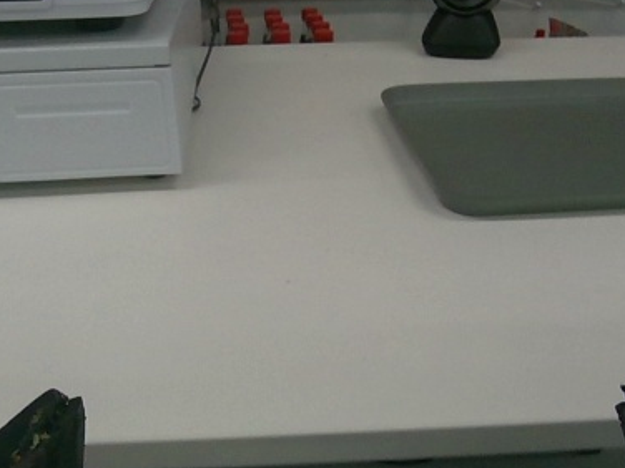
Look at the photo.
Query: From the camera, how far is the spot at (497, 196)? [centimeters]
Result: Estimated at 50.1 cm.
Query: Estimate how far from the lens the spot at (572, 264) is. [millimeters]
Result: It's roughly 424 mm from the lens.
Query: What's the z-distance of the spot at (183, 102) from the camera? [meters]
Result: Somewhere near 0.536 m.
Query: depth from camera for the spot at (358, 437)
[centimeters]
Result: Looks like 29.7 cm.
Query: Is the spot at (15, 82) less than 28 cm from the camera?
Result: no
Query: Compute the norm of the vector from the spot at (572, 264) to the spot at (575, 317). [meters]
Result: Estimated: 0.058 m.
